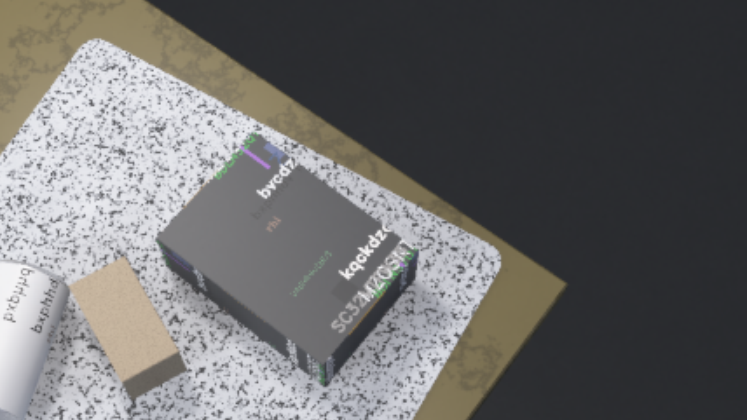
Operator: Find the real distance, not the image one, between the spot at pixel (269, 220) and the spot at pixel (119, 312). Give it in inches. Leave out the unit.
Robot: 5.5
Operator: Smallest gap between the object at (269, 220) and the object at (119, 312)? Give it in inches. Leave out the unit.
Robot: 1.1
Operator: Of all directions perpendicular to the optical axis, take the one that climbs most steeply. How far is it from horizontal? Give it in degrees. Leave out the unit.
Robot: 23
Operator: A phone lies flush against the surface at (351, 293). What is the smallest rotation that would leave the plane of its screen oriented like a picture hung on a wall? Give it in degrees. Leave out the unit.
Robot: 90
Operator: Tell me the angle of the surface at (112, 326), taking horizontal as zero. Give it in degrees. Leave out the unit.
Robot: 0
